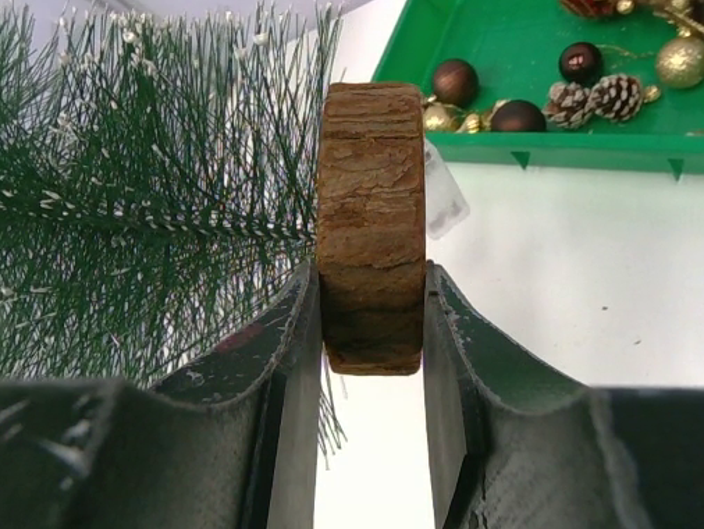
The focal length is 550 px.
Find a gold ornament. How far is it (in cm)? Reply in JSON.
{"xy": [685, 61], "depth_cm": 39.6}
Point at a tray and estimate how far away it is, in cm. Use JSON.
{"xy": [480, 6], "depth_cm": 61.6}
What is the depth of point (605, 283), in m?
0.39
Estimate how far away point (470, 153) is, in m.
0.49
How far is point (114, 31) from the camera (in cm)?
15.6
